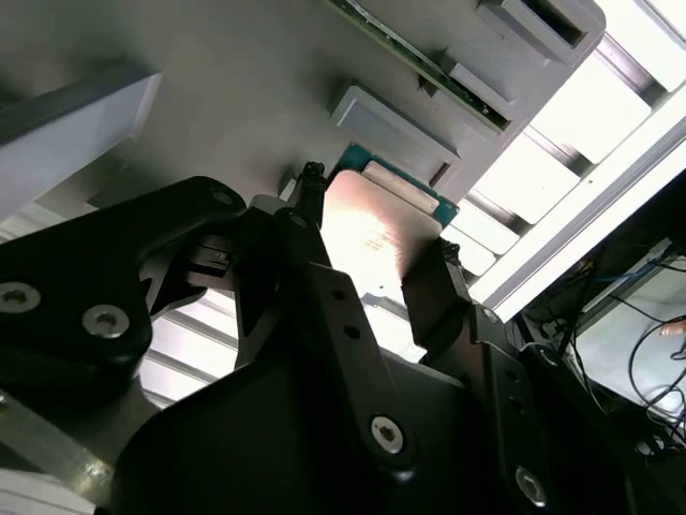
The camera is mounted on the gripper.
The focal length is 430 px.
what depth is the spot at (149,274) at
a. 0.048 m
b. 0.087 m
b. 0.087 m
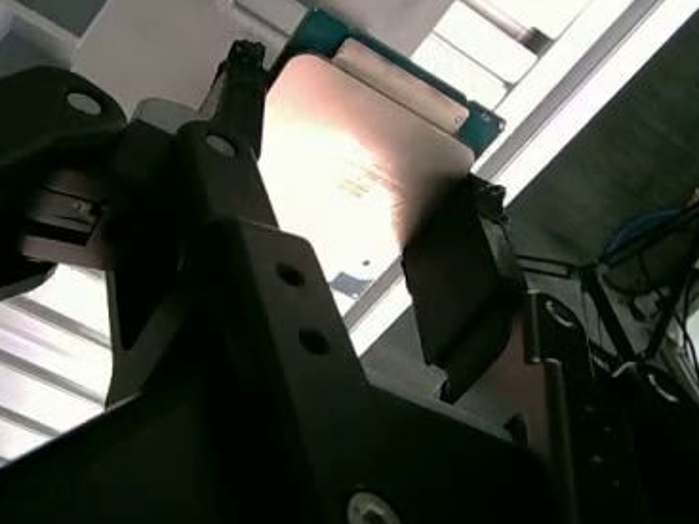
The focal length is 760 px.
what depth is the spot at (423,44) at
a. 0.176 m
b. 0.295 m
b. 0.295 m
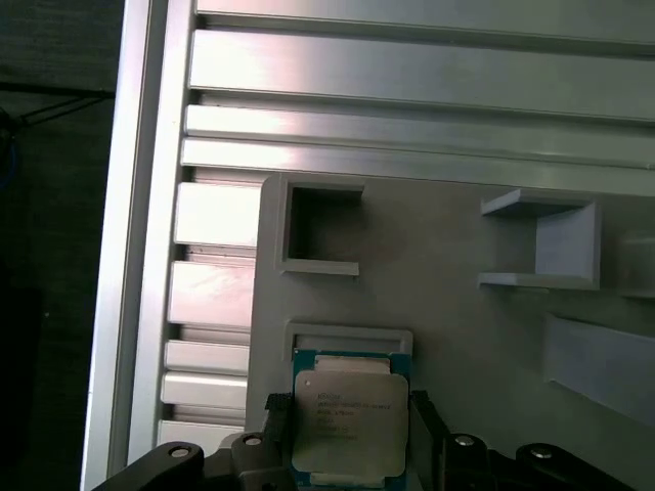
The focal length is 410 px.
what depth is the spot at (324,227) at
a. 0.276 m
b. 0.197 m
b. 0.197 m
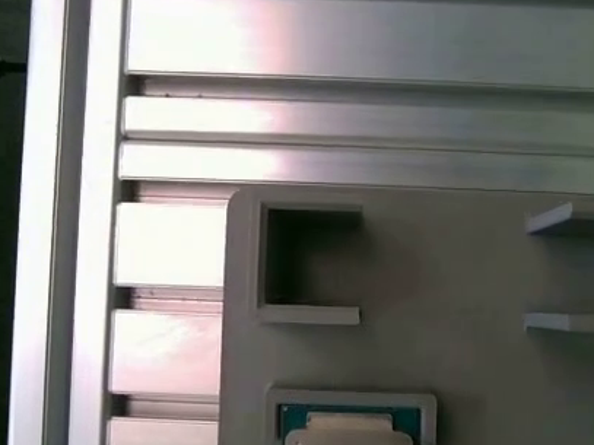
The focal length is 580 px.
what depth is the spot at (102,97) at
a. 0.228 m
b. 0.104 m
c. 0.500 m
a. 0.228 m
